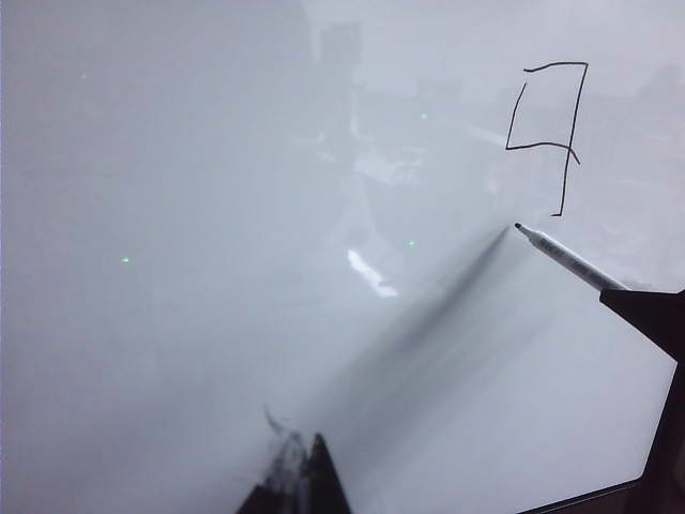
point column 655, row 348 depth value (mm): 599
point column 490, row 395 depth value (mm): 536
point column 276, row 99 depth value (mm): 326
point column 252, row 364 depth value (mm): 421
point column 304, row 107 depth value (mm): 337
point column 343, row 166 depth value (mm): 369
